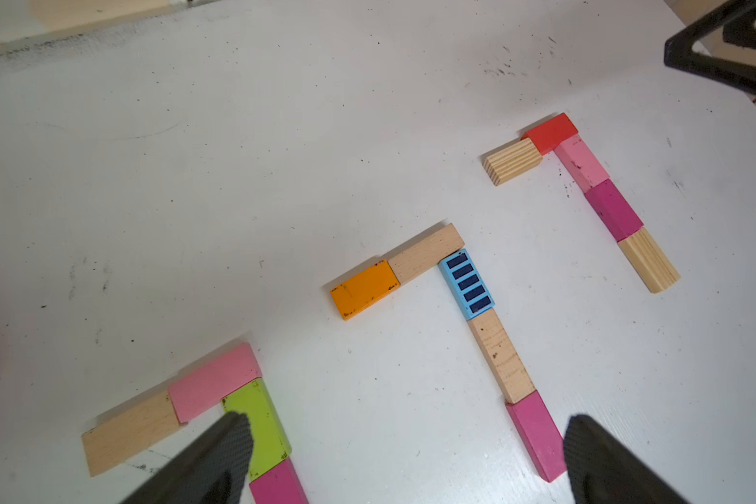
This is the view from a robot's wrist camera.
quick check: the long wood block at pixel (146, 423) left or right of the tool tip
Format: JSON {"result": "left"}
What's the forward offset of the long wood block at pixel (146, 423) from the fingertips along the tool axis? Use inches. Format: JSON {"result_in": 3.8}
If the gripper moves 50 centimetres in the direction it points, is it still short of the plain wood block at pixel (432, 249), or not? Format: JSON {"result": false}
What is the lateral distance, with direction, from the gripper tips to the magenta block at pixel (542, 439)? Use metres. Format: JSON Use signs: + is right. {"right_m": 0.109}
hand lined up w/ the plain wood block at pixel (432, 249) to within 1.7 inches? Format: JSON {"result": false}
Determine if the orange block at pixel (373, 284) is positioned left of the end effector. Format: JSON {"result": true}
